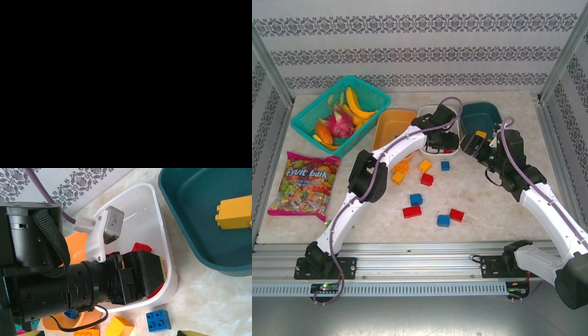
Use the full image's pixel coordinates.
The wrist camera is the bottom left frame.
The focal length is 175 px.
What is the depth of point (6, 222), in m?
0.140
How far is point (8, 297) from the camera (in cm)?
15.6
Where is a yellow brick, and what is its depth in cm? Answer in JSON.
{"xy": [234, 212], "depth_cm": 24.2}
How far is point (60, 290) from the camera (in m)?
0.186
